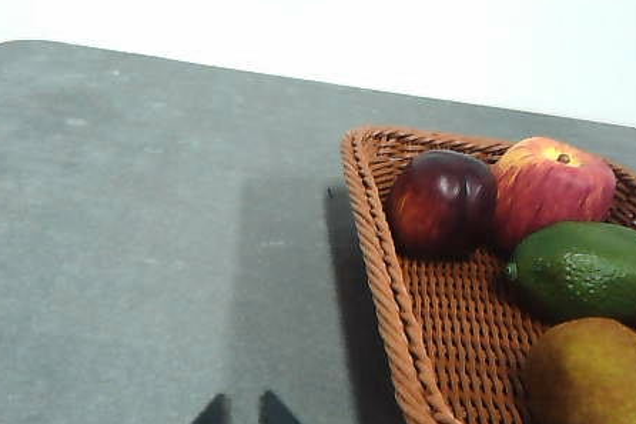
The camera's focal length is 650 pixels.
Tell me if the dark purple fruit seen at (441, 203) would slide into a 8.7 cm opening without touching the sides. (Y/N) Y
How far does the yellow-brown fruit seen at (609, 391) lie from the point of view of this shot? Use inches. The depth is 9.8 in.
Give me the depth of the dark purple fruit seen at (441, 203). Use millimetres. Roughly 364 mm.
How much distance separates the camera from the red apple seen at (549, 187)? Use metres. About 0.368 m from the camera.
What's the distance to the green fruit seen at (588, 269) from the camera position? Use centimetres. 32.9 cm, roughly.
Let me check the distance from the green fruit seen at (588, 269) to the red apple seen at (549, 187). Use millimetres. I get 59 mm.
